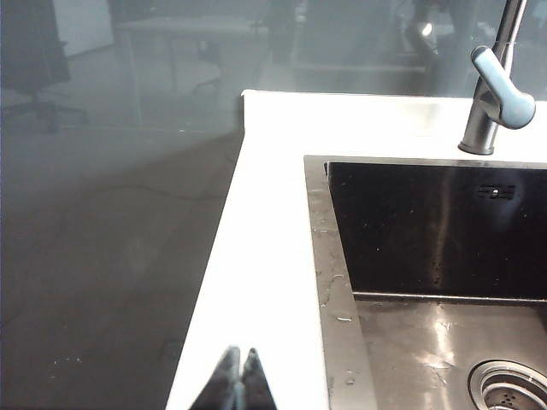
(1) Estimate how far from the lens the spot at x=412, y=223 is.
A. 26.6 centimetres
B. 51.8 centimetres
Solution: B
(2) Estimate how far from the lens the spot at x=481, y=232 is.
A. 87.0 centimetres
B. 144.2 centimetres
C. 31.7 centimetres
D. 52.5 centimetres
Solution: D
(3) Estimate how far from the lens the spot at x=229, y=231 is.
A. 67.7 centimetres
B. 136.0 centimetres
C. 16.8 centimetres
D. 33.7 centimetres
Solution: D
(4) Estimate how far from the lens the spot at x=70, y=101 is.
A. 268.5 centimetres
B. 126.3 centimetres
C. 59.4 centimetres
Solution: C
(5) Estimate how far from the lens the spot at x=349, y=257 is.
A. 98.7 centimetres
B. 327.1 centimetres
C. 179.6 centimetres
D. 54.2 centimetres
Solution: D
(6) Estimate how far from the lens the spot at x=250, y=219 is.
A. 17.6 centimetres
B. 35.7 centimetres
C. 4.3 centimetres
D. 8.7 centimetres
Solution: B
